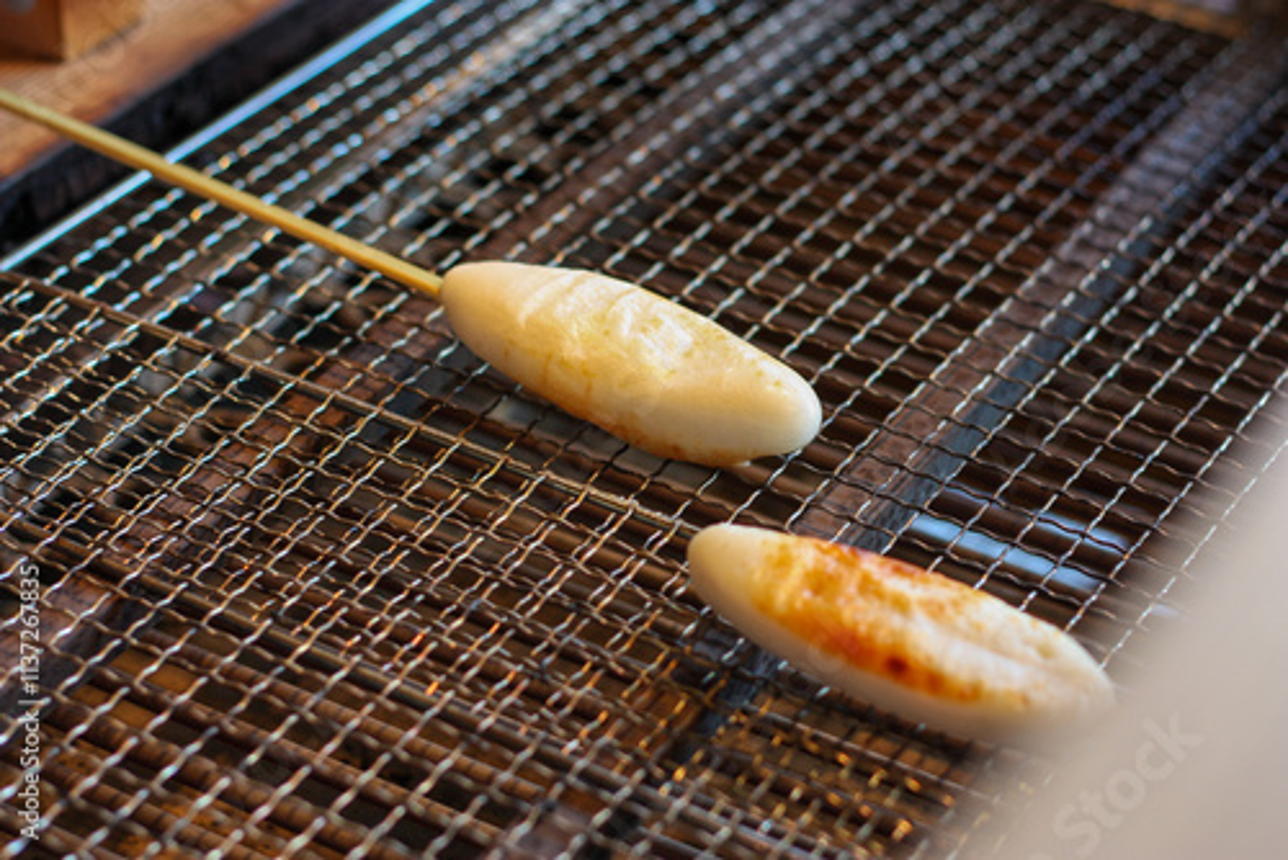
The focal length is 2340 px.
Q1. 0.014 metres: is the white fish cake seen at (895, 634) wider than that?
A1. Yep.

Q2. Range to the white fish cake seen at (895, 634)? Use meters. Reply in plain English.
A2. In camera coordinates, the white fish cake seen at (895, 634) has a depth of 0.585 metres.

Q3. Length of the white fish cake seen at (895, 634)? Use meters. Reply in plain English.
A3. The estimate for the length of the white fish cake seen at (895, 634) is 0.110 metres.

